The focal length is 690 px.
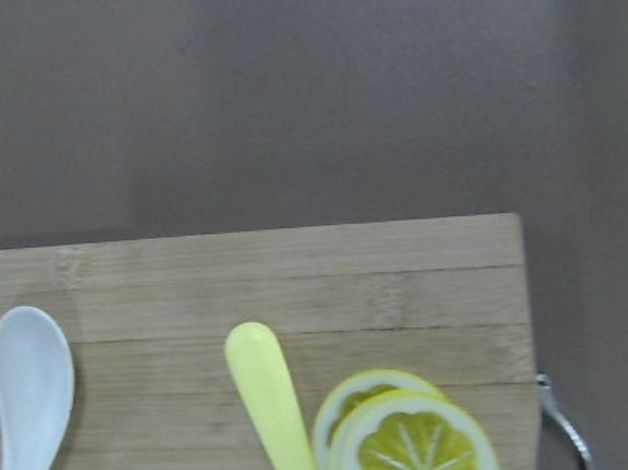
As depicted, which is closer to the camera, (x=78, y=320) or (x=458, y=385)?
(x=458, y=385)

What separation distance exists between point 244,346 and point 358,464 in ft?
0.204

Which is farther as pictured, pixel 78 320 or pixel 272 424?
pixel 78 320

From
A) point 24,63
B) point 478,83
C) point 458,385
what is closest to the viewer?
point 458,385

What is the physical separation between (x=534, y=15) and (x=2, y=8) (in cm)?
24.1

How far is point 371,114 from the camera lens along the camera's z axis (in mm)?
296

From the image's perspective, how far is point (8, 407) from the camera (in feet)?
0.928

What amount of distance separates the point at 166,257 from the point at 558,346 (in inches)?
6.44

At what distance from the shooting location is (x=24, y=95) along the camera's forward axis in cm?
31.9

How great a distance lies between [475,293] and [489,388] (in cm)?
3.6

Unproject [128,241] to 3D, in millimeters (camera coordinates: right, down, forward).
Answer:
(-79, 3, 293)

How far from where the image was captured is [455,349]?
0.884ft

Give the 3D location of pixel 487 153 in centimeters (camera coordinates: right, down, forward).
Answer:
(7.2, -3.4, 28.8)

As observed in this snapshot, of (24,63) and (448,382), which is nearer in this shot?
(448,382)

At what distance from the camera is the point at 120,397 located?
0.947ft

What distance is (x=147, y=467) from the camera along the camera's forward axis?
0.285m

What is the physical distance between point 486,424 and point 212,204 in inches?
5.66

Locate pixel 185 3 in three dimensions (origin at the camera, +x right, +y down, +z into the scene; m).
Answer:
(-0.058, -0.104, 0.310)

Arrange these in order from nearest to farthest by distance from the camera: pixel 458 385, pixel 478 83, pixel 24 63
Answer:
1. pixel 458 385
2. pixel 478 83
3. pixel 24 63

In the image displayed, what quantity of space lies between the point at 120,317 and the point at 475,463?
5.98 inches

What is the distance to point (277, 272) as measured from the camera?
11.08 inches

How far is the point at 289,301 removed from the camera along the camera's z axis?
0.918 feet

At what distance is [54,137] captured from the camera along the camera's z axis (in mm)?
316
